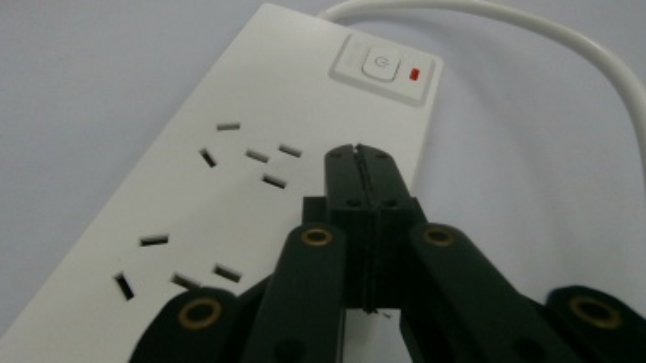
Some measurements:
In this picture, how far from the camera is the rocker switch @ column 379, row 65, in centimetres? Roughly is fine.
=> 15 cm.
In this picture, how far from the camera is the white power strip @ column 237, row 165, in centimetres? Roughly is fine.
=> 12 cm.
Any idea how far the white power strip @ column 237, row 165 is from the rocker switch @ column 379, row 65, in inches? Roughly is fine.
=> 3 in.
